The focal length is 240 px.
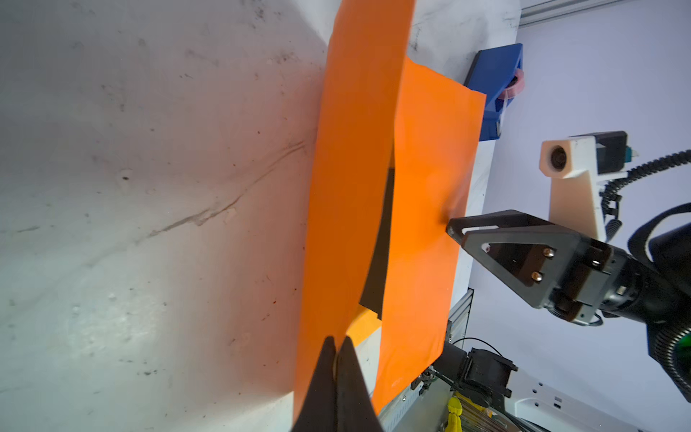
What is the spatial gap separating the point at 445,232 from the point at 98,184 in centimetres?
25.9

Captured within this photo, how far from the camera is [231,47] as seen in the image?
0.14 meters

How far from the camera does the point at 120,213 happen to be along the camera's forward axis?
0.12 m

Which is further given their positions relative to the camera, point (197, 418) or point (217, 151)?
point (197, 418)

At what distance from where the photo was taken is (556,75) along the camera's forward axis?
0.61m

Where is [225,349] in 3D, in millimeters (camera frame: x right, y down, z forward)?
(-82, 92, 175)

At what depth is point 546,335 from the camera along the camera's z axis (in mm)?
663

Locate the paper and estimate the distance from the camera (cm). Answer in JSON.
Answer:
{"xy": [426, 210], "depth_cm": 21.9}

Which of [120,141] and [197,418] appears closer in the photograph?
[120,141]

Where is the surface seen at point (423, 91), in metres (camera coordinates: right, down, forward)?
(0.064, -0.088, 0.188)

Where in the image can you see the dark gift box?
[379, 254]

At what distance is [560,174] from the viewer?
0.21 meters

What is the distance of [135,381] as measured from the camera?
0.14m

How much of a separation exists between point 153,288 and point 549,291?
0.29 meters

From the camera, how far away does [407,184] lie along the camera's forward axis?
19.5 cm

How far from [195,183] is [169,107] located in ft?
0.13

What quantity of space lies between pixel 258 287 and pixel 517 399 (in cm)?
49.2

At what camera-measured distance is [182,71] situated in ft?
0.42

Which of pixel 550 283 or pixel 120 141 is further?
pixel 550 283
